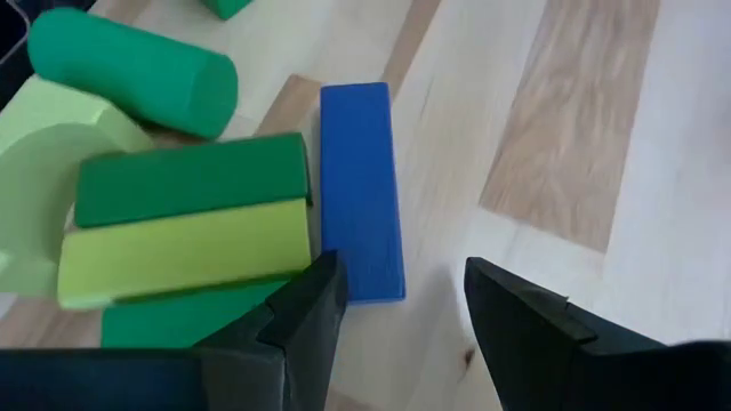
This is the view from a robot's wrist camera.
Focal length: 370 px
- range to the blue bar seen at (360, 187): 11.5 centimetres
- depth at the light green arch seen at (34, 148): 10.9 centimetres
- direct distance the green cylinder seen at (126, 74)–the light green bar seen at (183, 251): 5.7 centimetres
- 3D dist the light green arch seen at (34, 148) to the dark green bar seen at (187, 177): 4.6 centimetres
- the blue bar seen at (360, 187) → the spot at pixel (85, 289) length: 8.2 centimetres
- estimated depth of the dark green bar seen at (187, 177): 11.1 centimetres
